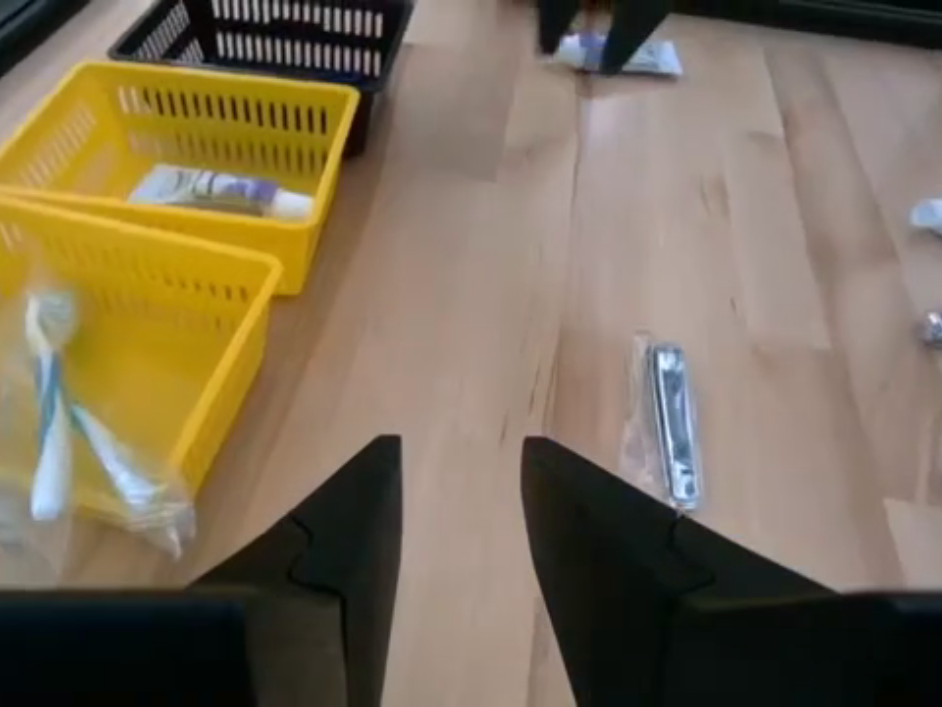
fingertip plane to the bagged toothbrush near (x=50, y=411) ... 8.2 cm
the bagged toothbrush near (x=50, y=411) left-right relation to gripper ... Left
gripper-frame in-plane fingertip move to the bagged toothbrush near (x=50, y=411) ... 12.2 cm to the left, 2.7 cm down
